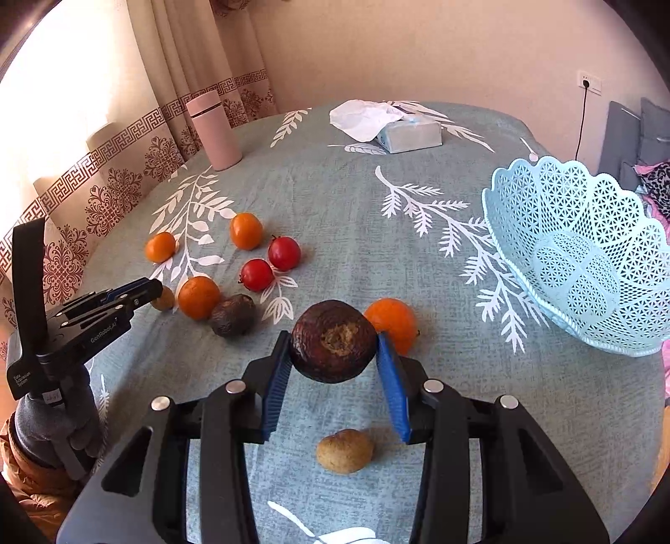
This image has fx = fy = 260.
- the spot at x=277, y=308/the spot at x=277, y=449 farther from lens: The spot at x=277, y=308.
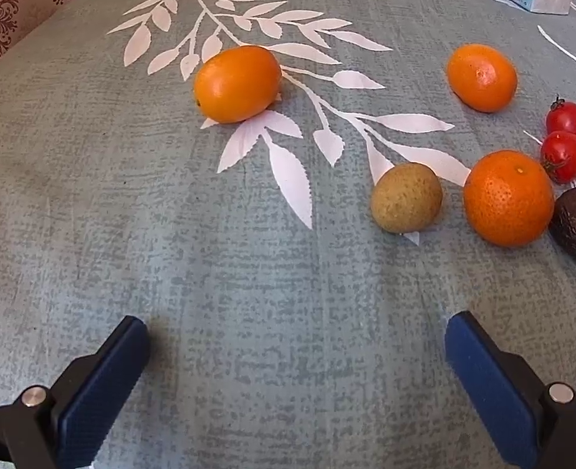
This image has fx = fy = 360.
- the spot at x=155, y=383/the spot at x=532, y=12 farther from lens: The spot at x=532, y=12.
